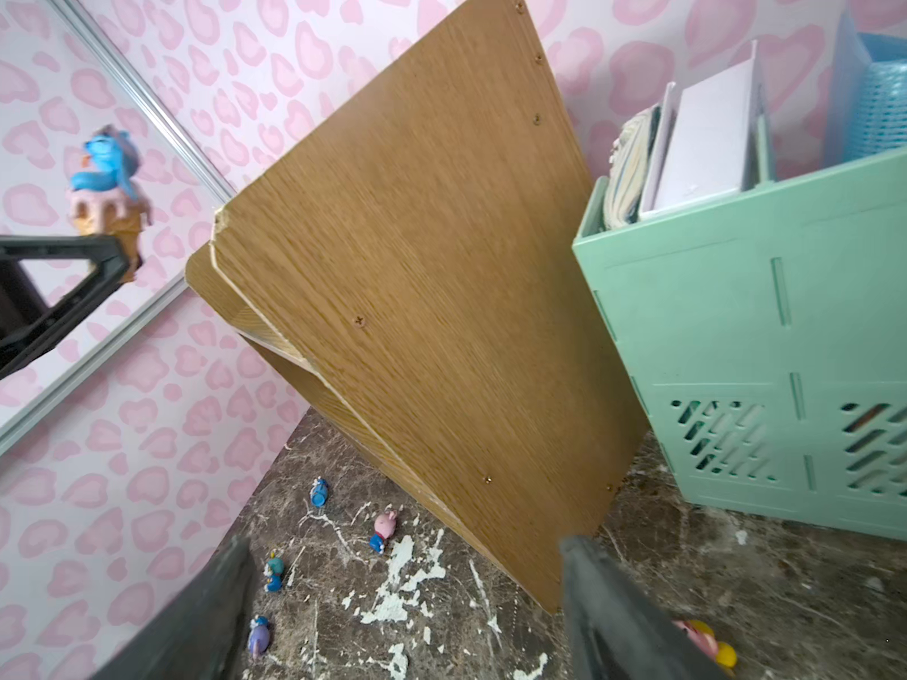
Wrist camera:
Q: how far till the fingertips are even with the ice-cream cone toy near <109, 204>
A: 147 mm
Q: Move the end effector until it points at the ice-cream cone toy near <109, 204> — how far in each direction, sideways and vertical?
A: left: 159 mm / up: 59 mm
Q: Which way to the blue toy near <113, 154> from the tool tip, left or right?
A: left
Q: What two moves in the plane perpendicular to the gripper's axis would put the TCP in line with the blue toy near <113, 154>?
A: left: 157 mm / up: 81 mm
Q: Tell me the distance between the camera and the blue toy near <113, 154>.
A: 201 mm
